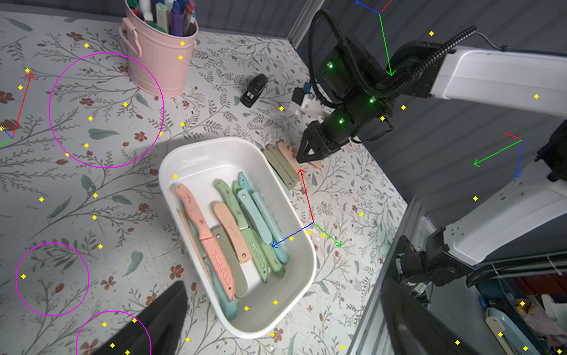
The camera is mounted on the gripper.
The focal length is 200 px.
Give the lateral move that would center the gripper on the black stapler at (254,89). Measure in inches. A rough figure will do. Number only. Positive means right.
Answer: -3
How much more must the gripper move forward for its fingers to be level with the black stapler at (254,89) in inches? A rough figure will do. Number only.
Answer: 17
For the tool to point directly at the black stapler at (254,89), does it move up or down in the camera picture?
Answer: up
